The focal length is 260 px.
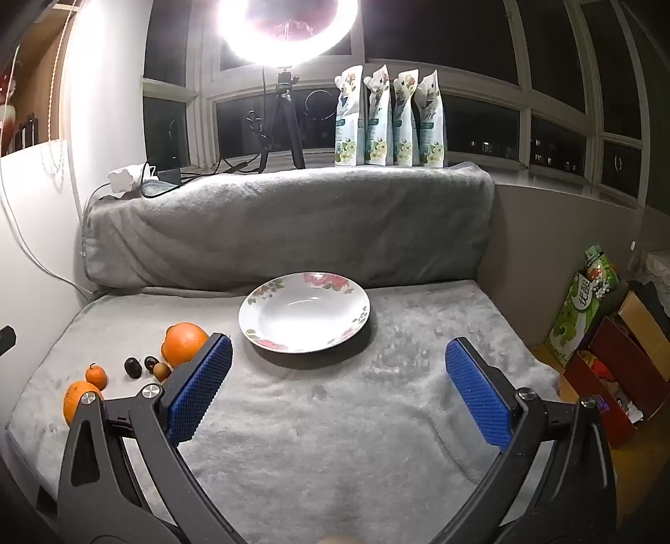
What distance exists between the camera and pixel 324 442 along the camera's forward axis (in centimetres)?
19.3

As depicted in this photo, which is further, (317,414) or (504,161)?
(504,161)

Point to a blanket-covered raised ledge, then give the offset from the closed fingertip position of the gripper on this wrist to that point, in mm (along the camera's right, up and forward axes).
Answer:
[289,226], offset (-72, 92, 244)

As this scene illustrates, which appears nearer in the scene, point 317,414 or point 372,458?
point 372,458

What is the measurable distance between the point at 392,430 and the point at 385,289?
0.820 ft

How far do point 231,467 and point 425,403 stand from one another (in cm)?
19.7

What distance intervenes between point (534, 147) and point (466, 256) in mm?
1208

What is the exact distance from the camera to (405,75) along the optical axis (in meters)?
0.438

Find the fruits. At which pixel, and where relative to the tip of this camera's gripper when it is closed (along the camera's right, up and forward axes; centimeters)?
(184, 342), offset (-17.4, -5.2, 11.7)

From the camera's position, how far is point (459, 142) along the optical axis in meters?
1.044

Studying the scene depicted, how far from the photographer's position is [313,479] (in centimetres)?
15.8

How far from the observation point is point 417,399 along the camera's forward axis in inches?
8.94

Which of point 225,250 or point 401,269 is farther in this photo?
point 401,269

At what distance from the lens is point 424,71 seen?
2.828ft

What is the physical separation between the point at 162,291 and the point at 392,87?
0.649 metres

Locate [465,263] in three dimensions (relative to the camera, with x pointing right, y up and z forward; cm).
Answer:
(22.2, 0.1, 40.9)

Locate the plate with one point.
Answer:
(305, 312)

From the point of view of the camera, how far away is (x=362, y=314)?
0.328m

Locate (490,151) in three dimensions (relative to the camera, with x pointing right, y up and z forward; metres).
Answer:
(0.783, 0.574, 1.054)

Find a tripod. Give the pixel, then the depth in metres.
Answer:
(293, 131), 0.411 metres

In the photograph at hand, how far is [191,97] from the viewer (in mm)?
821
